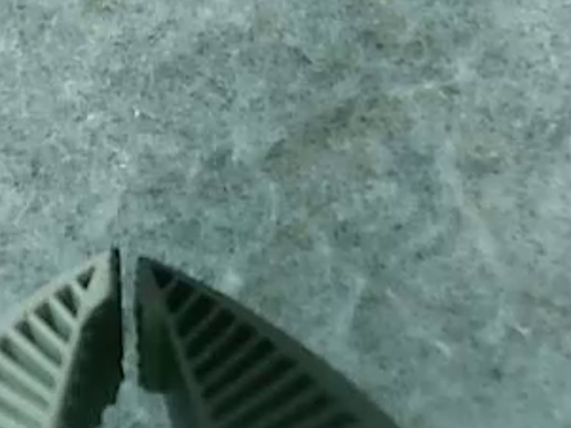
<question>distance camera the spot at (442, 63)
(in inches)</question>
<answer>About 6.7 inches.</answer>
<question>At what distance from the camera does the spot at (425, 275) appear? (in inches)</question>
<answer>About 6.3 inches from the camera.</answer>
<question>Checking: how far is the spot at (465, 338) from my camera right now? (in inches)</question>
<answer>I'd estimate 6.3 inches.</answer>
<question>Depth of the spot at (57, 209) from the viewer? (in inches)</question>
<answer>The depth is 6.0 inches.</answer>
